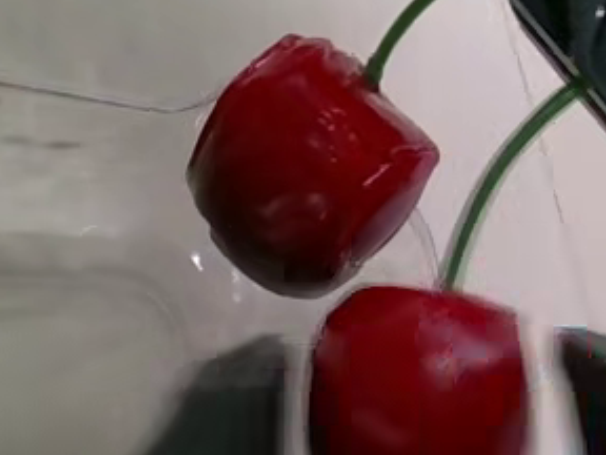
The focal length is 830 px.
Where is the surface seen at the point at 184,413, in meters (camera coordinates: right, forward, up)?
(-0.011, 0.079, -0.018)

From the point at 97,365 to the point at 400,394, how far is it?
134mm

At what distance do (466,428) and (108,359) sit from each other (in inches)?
5.44

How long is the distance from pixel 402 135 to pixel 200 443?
53mm

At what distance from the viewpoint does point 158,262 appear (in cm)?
22.0

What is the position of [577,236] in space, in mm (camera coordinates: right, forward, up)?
(113, 337, -4)

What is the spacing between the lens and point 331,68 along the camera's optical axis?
0.356ft

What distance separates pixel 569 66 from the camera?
81 mm

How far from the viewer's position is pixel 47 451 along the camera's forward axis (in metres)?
0.19

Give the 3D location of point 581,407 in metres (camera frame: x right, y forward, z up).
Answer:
(0.031, 0.090, -0.020)

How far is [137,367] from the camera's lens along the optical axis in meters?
0.21

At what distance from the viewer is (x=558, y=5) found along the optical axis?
0.08m

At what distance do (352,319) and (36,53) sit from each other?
0.510 ft

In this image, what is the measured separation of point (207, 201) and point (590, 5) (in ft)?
0.18

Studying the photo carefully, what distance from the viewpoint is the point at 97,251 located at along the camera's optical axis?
0.21 m

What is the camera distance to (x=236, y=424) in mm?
76

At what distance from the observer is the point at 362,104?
0.350ft
